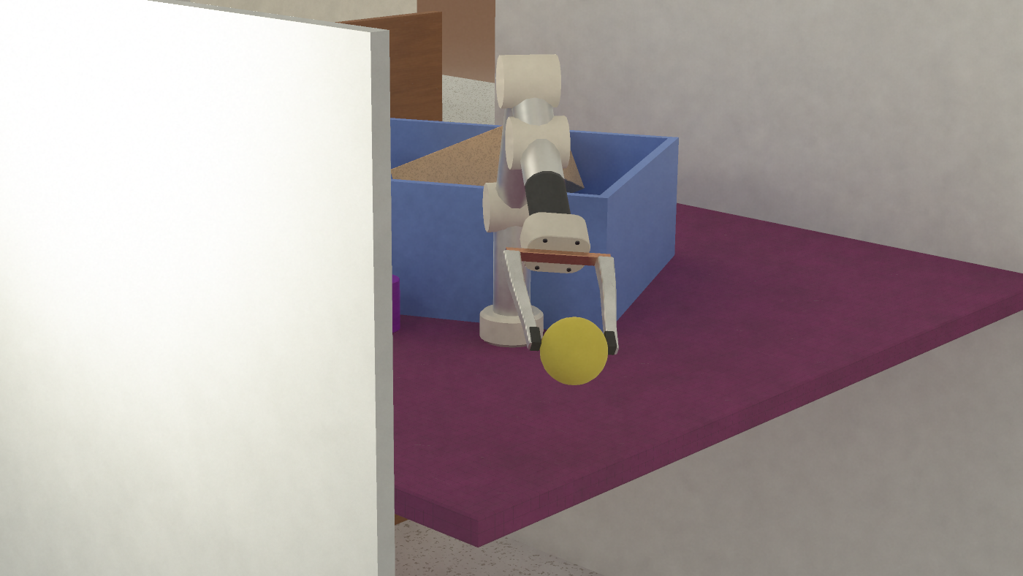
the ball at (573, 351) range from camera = 1.6 metres
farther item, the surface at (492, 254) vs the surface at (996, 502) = the surface at (996, 502)
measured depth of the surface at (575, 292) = 2.1 metres
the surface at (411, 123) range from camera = 2.5 metres
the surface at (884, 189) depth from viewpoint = 2.5 metres
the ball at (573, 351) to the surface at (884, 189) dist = 1.0 metres
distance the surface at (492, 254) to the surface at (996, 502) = 0.9 metres
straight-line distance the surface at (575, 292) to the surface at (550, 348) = 0.4 metres
